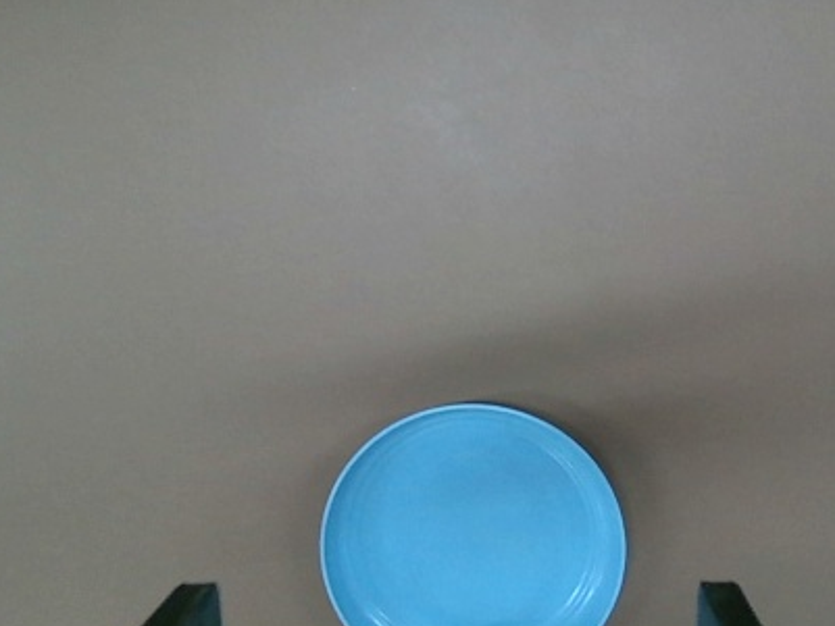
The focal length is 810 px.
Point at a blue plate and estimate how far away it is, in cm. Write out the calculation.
Position in the image: (471, 531)
Edges: (321, 548), (623, 548)
Size in the image = 623 - 321 = 302 px
Actual size: about 19.7 cm
Distance = focal length * actual size / size in the image = 810 * 19.7 / 302 = 52.8 cm
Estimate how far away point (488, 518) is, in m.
0.538
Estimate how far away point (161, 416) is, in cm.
53.8
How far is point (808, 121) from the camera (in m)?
0.511
